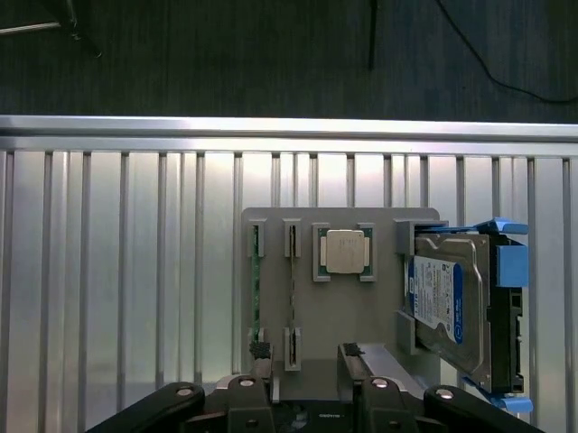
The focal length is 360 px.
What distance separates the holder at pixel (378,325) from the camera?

14.5 in.

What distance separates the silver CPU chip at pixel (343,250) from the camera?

14.0 in.

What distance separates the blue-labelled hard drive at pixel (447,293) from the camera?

10.8 in.

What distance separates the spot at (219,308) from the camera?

14.6 in.

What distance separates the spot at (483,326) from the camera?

9.0 in.

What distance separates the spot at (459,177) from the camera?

15.3 in.

